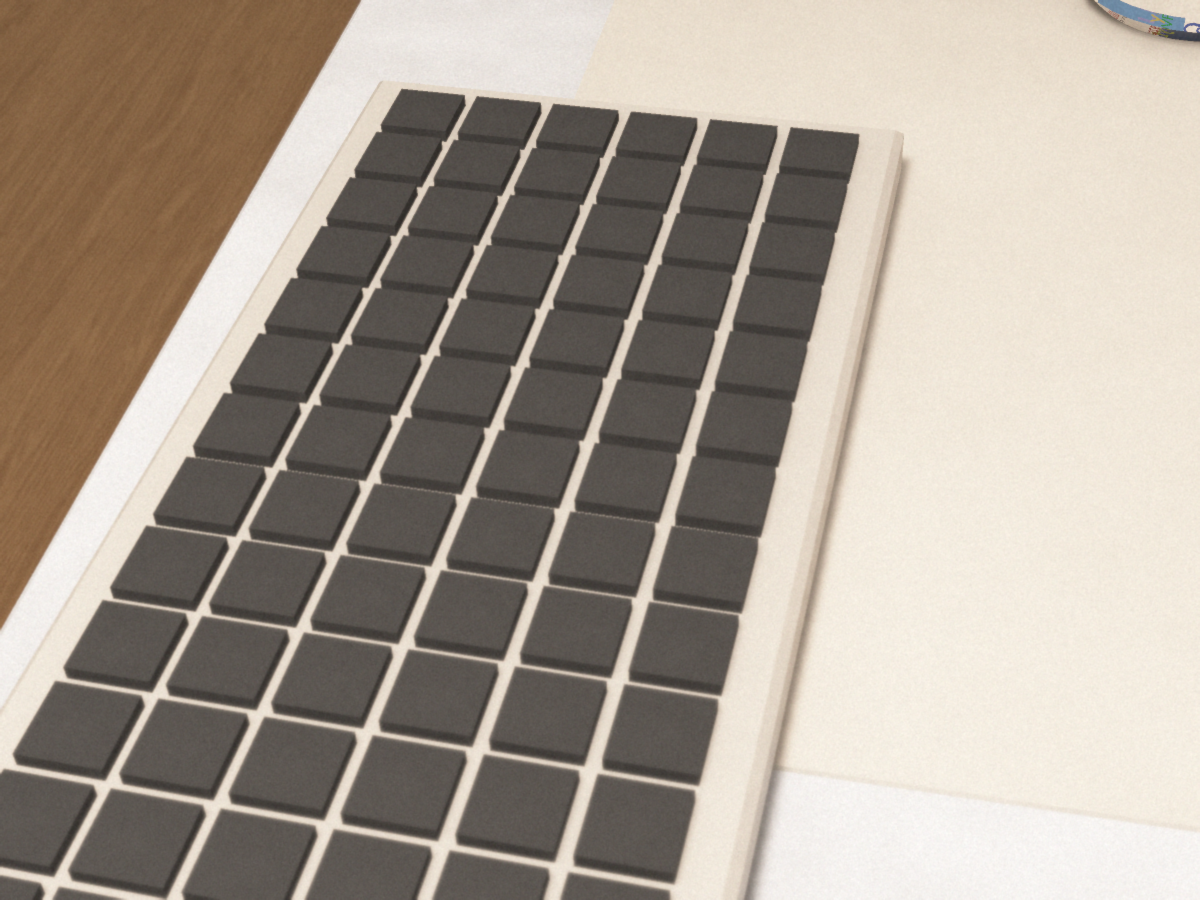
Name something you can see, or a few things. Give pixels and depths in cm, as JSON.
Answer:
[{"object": "keyboard", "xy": [472, 525], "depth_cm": 34.1}]

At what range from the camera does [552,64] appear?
49.3 cm

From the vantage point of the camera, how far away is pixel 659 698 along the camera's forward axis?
1.015 ft

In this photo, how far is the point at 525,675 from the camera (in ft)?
1.031

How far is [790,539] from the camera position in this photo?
33.9cm

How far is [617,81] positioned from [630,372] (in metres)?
0.136

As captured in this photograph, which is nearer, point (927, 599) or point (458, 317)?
point (927, 599)

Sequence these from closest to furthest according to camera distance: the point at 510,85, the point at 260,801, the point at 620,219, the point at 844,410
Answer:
1. the point at 260,801
2. the point at 844,410
3. the point at 620,219
4. the point at 510,85

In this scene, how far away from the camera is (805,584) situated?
0.334 meters

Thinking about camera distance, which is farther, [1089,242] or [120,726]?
[1089,242]

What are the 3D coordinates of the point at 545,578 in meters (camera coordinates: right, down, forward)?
(-0.010, 0.023, 0.335)

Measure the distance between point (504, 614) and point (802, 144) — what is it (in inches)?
6.14

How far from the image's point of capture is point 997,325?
1.325ft

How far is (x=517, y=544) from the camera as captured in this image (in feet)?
1.106

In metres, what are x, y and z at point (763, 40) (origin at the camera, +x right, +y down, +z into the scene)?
(0.043, -0.108, 0.494)

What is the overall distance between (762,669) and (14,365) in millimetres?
1348

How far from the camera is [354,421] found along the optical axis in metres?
0.363

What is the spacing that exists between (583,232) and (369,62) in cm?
12.1
